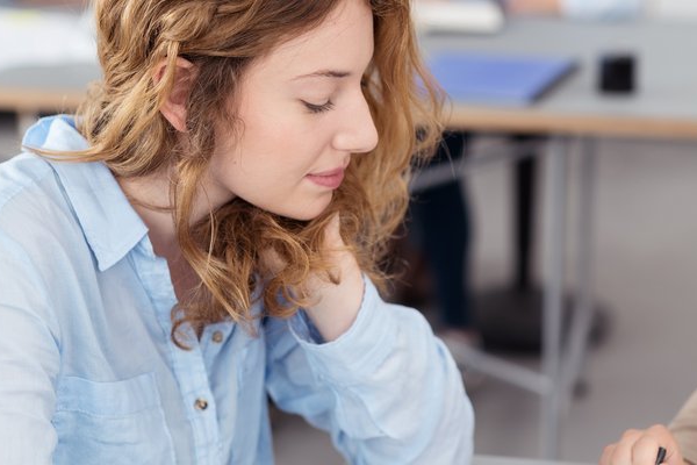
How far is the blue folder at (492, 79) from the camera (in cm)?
240.4
